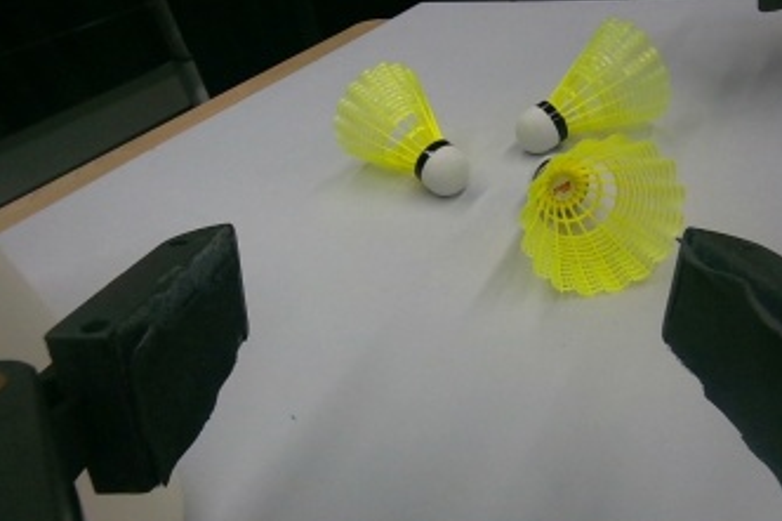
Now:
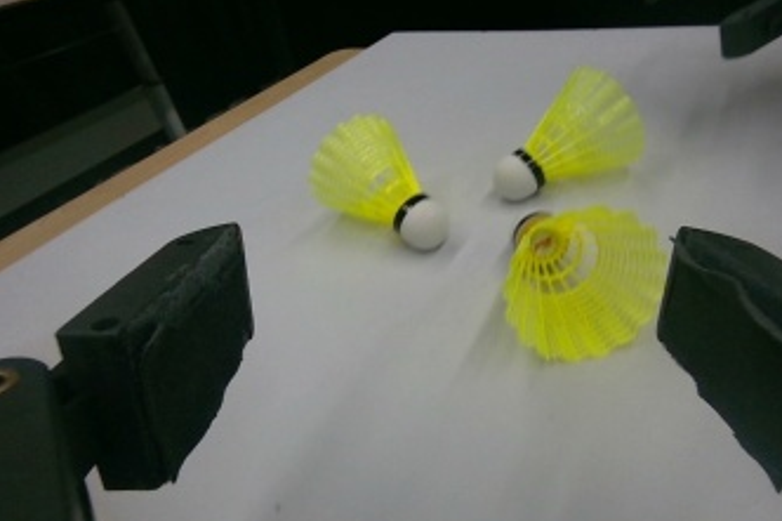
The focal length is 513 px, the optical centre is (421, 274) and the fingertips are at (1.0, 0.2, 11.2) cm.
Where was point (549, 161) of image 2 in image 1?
[573, 113]
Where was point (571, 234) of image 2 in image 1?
[590, 177]
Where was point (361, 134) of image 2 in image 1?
[387, 80]
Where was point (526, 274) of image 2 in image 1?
[544, 215]
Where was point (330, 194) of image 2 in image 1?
[355, 140]
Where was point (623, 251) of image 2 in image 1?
[642, 190]
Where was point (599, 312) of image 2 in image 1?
[615, 251]
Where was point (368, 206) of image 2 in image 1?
[391, 151]
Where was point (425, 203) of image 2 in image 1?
[446, 149]
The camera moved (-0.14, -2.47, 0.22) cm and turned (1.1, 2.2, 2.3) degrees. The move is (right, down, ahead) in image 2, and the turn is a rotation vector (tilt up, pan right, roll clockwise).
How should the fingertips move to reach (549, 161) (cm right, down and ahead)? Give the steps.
Match in image 1: (573, 113)
Lens distortion: small
With the camera's turn undone = (573, 113) rotated by (-1.1, -2.2, -2.3) degrees = (545, 120)
Shift in y = 120 − 161 = -41 px
Pixels from centre = 120 − 274 = -154 px
Depth = (focal length × move down − pixels from centre × move ahead) ÷ shift = (513 × (-2.47) − (-154) × 0.22) ÷ (-41) = (-1267.11 − (-33.88)) ÷ (-41) = -1233.23 ÷ (-41) = 30.1 cm
Right of the camera = (x − centre x) × depth ÷ focal length = (549 − 421) × 30.1 ÷ 513 = 7.5 cm
Down from the camera = (y − centre y) × depth ÷ focal length = (161 − 274) × 30.1 ÷ 513 = -6.6 cm
Offset = (right, down, depth) − fingertips = (7.5, -6.6, 30.1) − (1.0, 0.2, 11.2) = (6.5, -6.8, 18.9) cm
Between the fingers? no
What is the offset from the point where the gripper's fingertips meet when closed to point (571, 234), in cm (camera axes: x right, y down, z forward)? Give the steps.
Match in image 1: (590, 177)
Lens distortion: small
With the camera's turn undone = (590, 177) rotated by (-1.1, -2.2, -2.3) degrees = (564, 182)
Shift in y = 182 − 234 = -52 px
Pixels from centre = 182 − 274 = -92 px
Depth = (focal length × move down − pixels from centre × move ahead) ÷ shift = (513 × (-2.47) − (-92) × 0.22) ÷ (-52) = (-1267.11 − (-20.24)) ÷ (-52) = -1246.87 ÷ (-52) = 24.0 cm
Right of the camera = (x − centre x) × depth ÷ focal length = (571 − 421) × 24.0 ÷ 513 = 7.0 cm
Down from the camera = (y − centre y) × depth ÷ focal length = (234 − 274) × 24.0 ÷ 513 = -1.9 cm
Offset = (right, down, depth) − fingertips = (7.0, -1.9, 24.0) − (1.0, 0.2, 11.2) = (6.0, -2.1, 12.8) cm
Between the fingers? no
